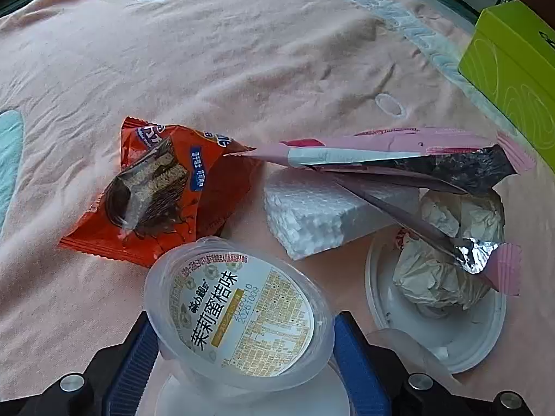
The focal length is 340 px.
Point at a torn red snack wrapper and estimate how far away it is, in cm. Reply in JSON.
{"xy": [176, 190], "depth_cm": 15.0}
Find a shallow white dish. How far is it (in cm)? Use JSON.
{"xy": [460, 340], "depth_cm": 15.1}
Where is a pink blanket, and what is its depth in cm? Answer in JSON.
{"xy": [248, 50], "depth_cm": 24.6}
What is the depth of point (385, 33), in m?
0.29
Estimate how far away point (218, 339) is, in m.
0.11
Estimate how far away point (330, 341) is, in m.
0.11
